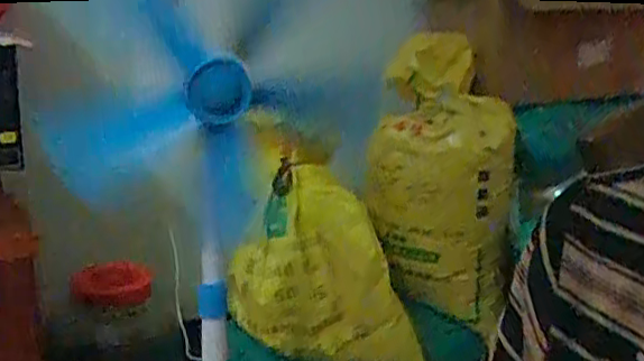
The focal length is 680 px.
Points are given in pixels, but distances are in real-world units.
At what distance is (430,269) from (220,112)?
76.0 centimetres

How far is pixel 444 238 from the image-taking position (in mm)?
1543

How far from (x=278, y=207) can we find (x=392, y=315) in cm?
33.5

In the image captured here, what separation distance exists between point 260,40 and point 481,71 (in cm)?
77.2

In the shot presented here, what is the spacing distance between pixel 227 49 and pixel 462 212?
2.642 feet

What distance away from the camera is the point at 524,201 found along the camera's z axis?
1.544 meters

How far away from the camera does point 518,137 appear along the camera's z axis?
155.4 cm

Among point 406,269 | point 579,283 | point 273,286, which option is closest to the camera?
point 579,283

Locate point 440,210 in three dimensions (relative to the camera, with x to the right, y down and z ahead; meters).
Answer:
(0.260, 0.065, 1.499)

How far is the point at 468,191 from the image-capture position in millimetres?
1525

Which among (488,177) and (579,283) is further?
(488,177)

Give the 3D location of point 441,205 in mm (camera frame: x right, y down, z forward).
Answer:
(261, 55, 1489)

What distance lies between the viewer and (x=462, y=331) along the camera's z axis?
1629 mm

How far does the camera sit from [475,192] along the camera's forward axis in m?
1.512

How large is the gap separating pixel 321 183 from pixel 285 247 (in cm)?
15.8

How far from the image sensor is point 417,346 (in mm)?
1541

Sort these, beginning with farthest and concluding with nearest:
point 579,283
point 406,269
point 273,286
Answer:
point 406,269, point 273,286, point 579,283

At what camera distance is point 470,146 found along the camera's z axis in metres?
1.489

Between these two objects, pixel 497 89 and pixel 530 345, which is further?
pixel 497 89

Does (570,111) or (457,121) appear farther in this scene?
(570,111)

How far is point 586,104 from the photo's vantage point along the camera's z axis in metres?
1.671

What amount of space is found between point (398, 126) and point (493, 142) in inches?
8.52

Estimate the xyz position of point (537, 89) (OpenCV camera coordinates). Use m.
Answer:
(0.514, -0.218, 1.623)
